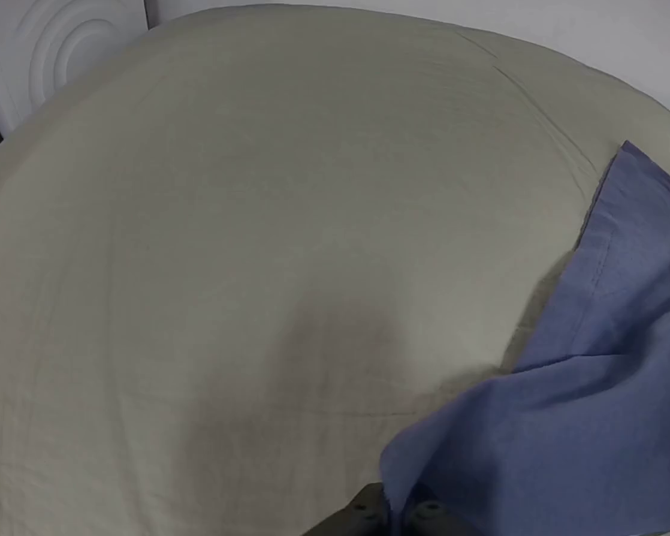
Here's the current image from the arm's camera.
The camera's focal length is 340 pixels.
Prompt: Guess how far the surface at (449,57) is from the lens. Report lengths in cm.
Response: 42 cm

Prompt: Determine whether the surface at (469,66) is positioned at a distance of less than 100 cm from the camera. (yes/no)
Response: yes

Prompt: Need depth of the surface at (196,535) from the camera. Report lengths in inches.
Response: 4 in

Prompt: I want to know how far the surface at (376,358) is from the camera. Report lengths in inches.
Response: 5 in

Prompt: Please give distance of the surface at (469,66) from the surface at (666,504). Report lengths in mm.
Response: 508 mm

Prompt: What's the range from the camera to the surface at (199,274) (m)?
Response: 0.17 m

